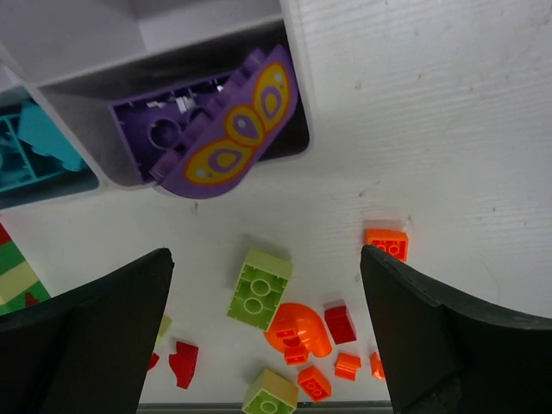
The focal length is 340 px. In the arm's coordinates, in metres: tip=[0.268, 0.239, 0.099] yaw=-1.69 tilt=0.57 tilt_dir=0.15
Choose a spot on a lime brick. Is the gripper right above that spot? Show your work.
Lime brick: at (259, 290)
Spot straight below the gripper: (289, 202)
Gap right in the image ≈ -0.017 m
Gap up in the image ≈ -0.056 m
Image right, in the arm's axes = (cos(yaw), sin(yaw)) = (cos(-1.69), sin(-1.69)) = (-0.119, -0.993)
Image up, in the arm's axes = (-sin(yaw), cos(yaw)) = (0.993, -0.119)
Move = gap right × image right + gap up × image up = -0.017 × (-0.119, -0.993) + (-0.056) × (0.993, -0.119) = (-0.054, 0.024) m
New position = tip + move = (0.268, 0.239) + (-0.054, 0.024) = (0.214, 0.263) m
Length of the move = √((-0.054)² + 0.024²) = 0.059 m
Lined up (within 0.02 m)? 0.059 ≥ 0.02, so no
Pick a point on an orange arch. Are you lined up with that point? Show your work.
Orange arch: at (302, 328)
Spot straight below the gripper: (289, 202)
Gap right in the image ≈ 0.010 m
Gap up in the image ≈ -0.092 m
Image right, in the arm's axes = (cos(yaw), sin(yaw)) = (cos(-1.69), sin(-1.69)) = (-0.119, -0.993)
Image up, in the arm's axes = (-sin(yaw), cos(yaw)) = (0.993, -0.119)
Move = gap right × image right + gap up × image up = 0.010 × (-0.119, -0.993) + (-0.092) × (0.993, -0.119) = (-0.093, 0.001) m
New position = tip + move = (0.268, 0.239) + (-0.093, 0.001) = (0.175, 0.240) m
Length of the move = √((-0.093)² + 0.001²) = 0.093 m
Lined up (within 0.02 m)? 0.093 ≥ 0.02, so no
